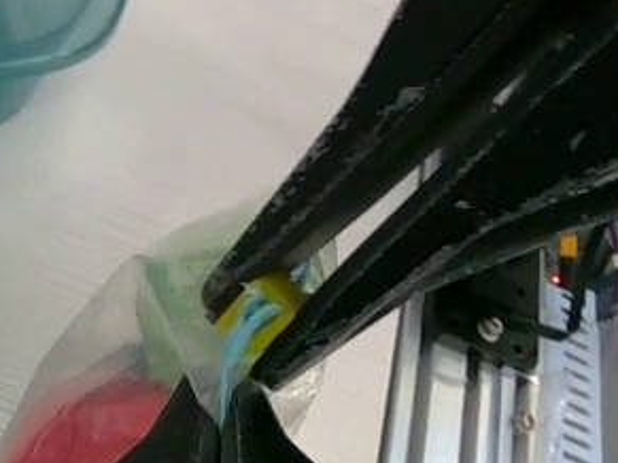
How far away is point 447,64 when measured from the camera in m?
0.10

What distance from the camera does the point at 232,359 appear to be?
0.13m

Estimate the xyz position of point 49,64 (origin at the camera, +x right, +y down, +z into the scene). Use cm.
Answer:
(-10.8, -6.9, 33.9)

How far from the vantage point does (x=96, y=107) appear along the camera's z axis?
1.449 ft

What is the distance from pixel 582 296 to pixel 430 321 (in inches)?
3.90

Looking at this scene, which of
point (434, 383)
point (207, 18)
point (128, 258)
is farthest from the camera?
point (207, 18)

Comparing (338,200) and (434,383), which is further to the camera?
(434,383)

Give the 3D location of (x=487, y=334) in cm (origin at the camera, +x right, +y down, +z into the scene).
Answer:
(9.7, 5.7, 46.8)

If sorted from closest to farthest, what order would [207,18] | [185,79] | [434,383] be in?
[434,383]
[185,79]
[207,18]

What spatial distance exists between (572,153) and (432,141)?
0.058 ft

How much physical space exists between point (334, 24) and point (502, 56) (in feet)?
1.60

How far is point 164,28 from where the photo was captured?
49.8 cm

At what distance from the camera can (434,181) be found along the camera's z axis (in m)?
0.11

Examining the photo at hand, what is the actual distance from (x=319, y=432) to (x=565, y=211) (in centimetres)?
28.5

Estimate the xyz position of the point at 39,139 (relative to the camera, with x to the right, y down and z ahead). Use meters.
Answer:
(-0.138, -0.047, 0.414)

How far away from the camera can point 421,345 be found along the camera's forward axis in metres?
0.46

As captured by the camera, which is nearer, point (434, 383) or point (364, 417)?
point (364, 417)

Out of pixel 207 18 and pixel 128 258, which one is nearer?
pixel 128 258

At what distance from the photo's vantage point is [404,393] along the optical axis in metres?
0.44

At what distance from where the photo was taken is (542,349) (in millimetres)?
492

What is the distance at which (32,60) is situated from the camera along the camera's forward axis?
33.2cm

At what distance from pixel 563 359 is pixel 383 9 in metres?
0.27

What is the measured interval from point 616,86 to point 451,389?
0.37 metres
